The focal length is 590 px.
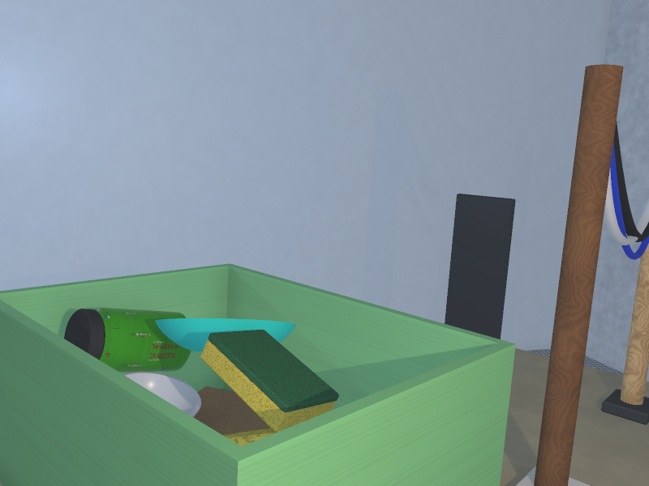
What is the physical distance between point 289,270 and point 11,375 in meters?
2.44

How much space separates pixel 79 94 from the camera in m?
2.50

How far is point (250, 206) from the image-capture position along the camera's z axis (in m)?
2.83

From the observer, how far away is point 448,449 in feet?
1.47

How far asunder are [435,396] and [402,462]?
51mm

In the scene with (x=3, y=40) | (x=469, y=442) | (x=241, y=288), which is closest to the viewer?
(x=469, y=442)

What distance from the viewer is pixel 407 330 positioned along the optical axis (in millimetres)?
575

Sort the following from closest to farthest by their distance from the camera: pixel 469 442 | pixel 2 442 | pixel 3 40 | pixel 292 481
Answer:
pixel 292 481, pixel 469 442, pixel 2 442, pixel 3 40

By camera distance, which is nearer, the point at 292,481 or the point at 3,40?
the point at 292,481

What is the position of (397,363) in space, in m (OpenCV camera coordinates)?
(0.072, 0.119, 0.586)

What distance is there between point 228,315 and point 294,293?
0.435ft

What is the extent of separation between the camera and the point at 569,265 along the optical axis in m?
0.53

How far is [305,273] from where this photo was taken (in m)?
2.98

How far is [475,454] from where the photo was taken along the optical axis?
0.48 m

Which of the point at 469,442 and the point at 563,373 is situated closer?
the point at 469,442

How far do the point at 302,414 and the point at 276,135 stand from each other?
2.46 m

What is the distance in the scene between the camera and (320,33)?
9.196 feet

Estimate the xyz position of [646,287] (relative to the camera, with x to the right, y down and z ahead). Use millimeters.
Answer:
(416, 58, 765)

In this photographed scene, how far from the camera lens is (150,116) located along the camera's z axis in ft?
8.56

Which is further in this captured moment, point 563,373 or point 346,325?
point 346,325

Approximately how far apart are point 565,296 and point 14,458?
510 millimetres

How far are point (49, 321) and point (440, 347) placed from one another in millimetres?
395

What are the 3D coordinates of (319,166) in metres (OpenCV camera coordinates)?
(-0.026, -0.376, 2.910)
